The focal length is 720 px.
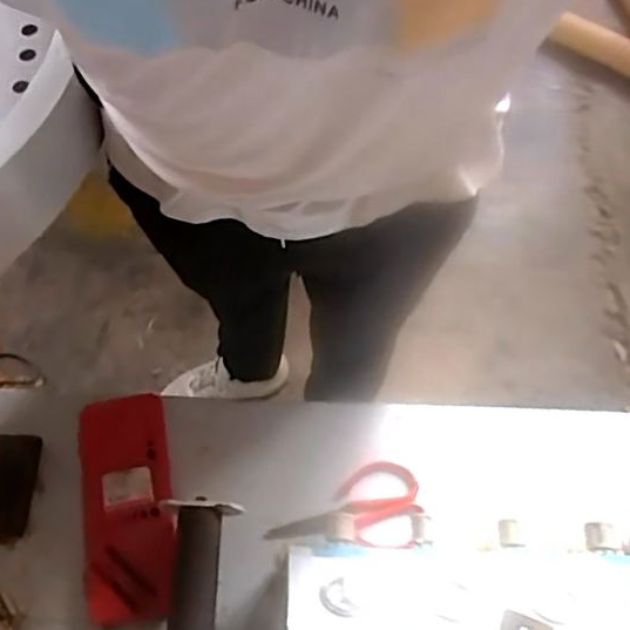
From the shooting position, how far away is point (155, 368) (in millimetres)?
1508

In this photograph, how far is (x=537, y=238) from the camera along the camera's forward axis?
66.66 inches

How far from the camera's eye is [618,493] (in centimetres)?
84.2

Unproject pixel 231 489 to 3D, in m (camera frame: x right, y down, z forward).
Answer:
(-0.096, 0.196, 0.831)

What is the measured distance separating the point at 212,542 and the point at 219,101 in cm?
51.9

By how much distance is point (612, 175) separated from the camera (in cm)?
181.8

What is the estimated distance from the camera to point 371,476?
85.4 cm

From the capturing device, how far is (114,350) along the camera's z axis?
1531 mm

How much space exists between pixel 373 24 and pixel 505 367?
1337 mm

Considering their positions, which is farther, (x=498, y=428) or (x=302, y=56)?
(x=498, y=428)

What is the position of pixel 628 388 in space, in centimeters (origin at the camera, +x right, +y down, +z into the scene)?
(63.7, 14.6, 154.5)

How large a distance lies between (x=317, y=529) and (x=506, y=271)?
970 mm

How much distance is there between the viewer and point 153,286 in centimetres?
161.0

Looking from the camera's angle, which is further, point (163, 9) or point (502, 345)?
point (502, 345)

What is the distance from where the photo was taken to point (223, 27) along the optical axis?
0.289 meters

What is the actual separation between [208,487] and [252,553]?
8.6 cm

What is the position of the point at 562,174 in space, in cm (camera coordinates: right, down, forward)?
(60.8, -35.1, 179.8)

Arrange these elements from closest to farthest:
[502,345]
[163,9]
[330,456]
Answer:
[163,9] → [330,456] → [502,345]

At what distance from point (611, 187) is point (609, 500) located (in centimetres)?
116.3

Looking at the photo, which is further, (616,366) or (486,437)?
(616,366)

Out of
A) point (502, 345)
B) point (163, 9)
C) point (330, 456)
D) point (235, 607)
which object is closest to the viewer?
point (163, 9)

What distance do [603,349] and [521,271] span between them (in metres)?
0.233

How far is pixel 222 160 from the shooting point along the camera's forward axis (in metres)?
0.412
